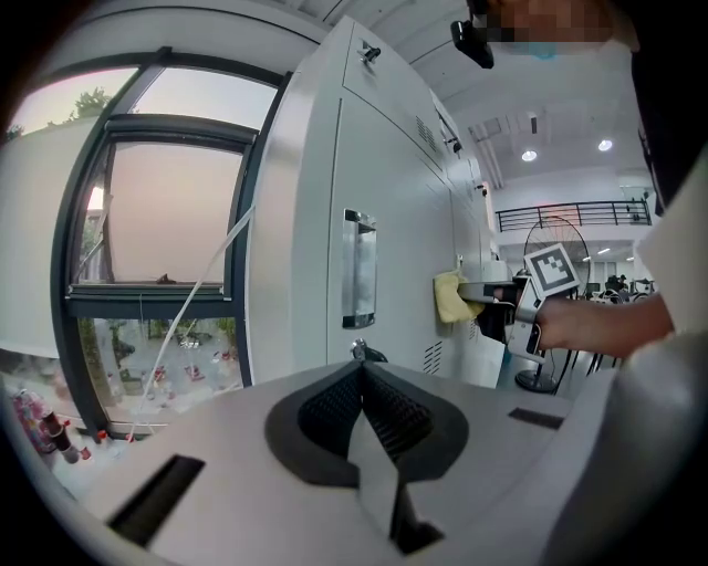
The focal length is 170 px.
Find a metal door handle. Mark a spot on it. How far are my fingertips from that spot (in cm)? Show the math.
Where the fingertips would meet: pixel (369, 358), depth ≈ 11.0 cm
Metal door handle: pixel (358, 269), depth ≈ 15.4 cm
Ahead = object depth − fingertip depth = 15.4 − 11.0 = 4.4 cm
Right of the fingertips ≈ -0.7 cm
Down from the fingertips ≈ -6.5 cm
Distance = √(ahead² + right² + down²) = √(4.4² + (-0.7)² + (-6.5)²) = 7.9 cm
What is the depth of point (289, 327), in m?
0.11
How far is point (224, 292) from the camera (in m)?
0.58
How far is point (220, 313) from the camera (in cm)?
57.3
